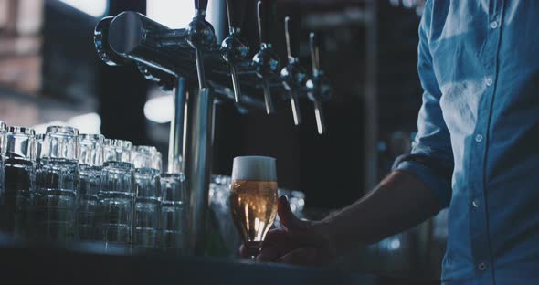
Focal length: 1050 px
### Hey, which is nearer the camera, the spot at [476, 240] or the chrome beer tap located at [292, 75]?
The spot at [476, 240].

### Can you measure the shirt cuff located at [429, 181] to the spot at [470, 20]? (in feet) Round it.
1 ft.

### How far is the spot at [470, 20] from where the picture was taken? (in feet) Round it.
6 ft.

### camera to the shirt cuff distance pls
(in feet) Round it.
6 ft.

### Need depth of the spot at [510, 189] from the camera. (in feet) Round it.
5 ft.

### Not the pixel distance, the real one: how far is the spot at [476, 240] from the spot at [133, 205]? (in feet) Round it.
2 ft.

### Depth to the spot at [133, 205], please. (in feet) Round it.
6 ft.

